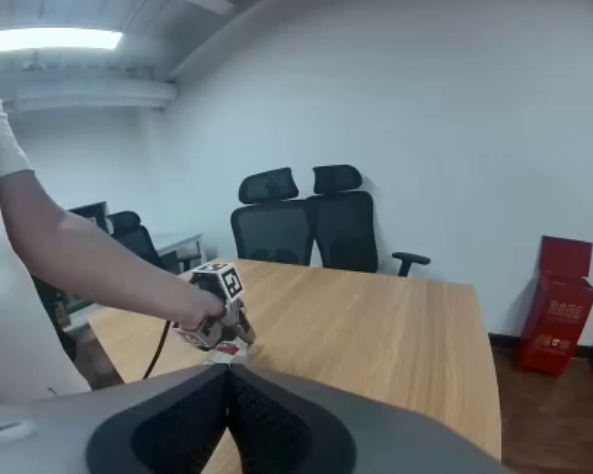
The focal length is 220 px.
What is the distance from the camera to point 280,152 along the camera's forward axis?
1383mm

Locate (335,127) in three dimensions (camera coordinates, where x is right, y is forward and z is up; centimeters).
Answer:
(23.2, 120.7, 59.6)

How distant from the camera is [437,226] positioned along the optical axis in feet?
3.675

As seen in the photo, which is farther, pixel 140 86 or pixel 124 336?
pixel 140 86

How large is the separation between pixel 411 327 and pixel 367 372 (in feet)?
0.615

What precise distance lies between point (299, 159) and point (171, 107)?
138.2 cm

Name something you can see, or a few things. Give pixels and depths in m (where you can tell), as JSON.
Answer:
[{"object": "table", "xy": [381, 333], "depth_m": 0.466}, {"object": "red box", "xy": [561, 305]}]

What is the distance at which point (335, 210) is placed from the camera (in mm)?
1169

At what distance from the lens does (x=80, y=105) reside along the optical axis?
3.653 feet

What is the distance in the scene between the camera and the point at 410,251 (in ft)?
4.006

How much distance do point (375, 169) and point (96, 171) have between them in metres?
2.156

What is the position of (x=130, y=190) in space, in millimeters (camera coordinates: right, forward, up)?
(-1529, 1704, 501)

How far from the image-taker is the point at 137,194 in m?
1.763

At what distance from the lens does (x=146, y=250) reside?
3.594 feet

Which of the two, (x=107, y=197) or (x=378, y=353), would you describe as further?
(x=107, y=197)

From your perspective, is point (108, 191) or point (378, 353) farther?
point (108, 191)

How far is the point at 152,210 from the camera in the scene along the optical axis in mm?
1897

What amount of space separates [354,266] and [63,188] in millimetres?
2283
